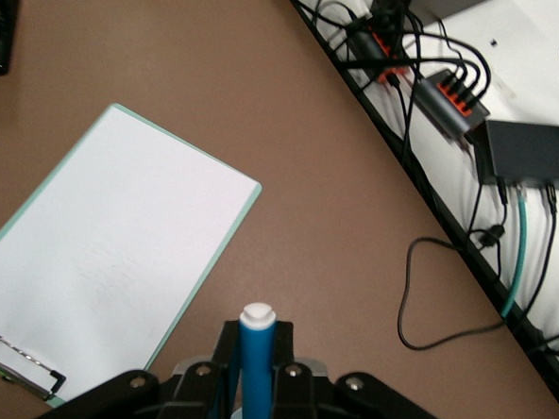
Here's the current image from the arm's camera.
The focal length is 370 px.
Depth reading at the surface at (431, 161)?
Depth: 49.0 centimeters.
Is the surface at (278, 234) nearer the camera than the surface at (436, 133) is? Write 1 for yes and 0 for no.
1
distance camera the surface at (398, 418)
Roughly 9.4 centimeters from the viewpoint.
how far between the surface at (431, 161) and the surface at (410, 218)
About 9.5 centimeters.
